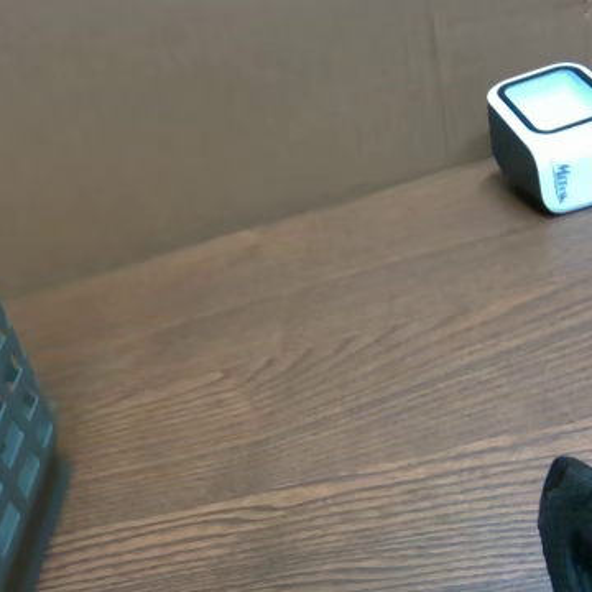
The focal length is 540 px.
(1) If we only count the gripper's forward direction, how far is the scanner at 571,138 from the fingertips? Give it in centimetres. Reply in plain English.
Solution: The approach depth from the fingertips to the scanner at 571,138 is about 36.4 cm.
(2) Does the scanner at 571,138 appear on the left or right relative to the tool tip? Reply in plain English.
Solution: To bring the tool in line with the scanner at 571,138, nudge it right.
